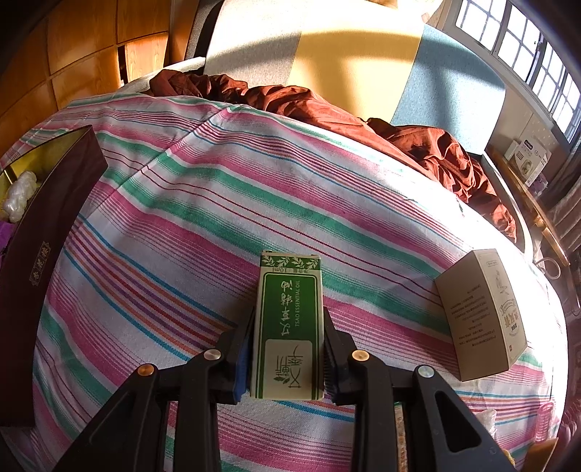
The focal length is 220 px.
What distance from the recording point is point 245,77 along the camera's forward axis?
635 mm

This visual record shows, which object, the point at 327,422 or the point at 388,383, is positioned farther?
the point at 327,422

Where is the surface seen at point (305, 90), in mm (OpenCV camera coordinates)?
(29, -230, 251)

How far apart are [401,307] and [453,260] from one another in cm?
9.9

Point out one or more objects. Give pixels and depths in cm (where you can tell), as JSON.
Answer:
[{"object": "crumpled brown cloth", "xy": [359, 129], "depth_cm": 26.1}, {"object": "green essential-oil carton", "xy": [288, 326], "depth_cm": 9.4}, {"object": "striped bedspread", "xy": [217, 203], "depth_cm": 16.0}, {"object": "beige carton", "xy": [479, 312]}]

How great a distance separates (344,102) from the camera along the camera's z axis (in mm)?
612

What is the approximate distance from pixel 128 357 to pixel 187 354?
3.8cm

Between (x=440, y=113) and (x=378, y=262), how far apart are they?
74.0cm

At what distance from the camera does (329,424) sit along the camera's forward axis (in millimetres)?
97

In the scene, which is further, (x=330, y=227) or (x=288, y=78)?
(x=288, y=78)

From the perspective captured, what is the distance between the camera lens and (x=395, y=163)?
0.25m

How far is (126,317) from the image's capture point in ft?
0.35

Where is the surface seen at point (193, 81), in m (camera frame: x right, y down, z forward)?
(-0.208, -0.386, 0.358)

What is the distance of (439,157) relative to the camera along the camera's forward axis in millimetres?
330

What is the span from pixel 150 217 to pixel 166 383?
12.9cm

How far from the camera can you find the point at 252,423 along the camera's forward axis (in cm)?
9.2

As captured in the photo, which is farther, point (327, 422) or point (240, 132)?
point (240, 132)

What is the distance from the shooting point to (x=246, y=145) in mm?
206
